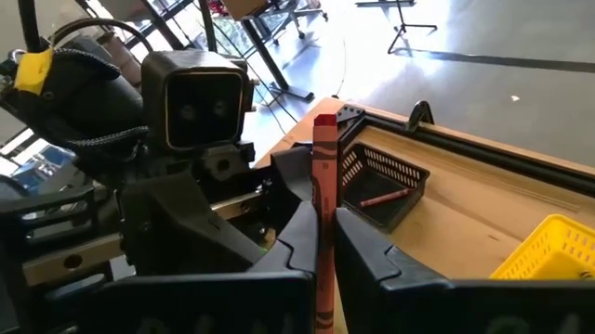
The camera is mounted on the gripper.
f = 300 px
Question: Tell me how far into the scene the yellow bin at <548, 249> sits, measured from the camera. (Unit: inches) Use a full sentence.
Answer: In camera coordinates, the yellow bin at <548, 249> has a depth of 13.4 in.

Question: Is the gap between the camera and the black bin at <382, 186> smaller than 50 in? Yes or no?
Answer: Yes.

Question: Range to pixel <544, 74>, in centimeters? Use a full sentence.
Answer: The depth of pixel <544, 74> is 157.7 cm.

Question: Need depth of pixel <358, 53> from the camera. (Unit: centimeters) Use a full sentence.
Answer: The camera sees pixel <358, 53> at a depth of 259.4 cm.

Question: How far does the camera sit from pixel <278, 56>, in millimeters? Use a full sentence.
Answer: The distance from the camera to pixel <278, 56> is 3342 mm.

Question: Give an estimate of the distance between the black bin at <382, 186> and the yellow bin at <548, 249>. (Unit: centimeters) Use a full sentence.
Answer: A string stretched from the black bin at <382, 186> to the yellow bin at <548, 249> would measure 24.0 cm.

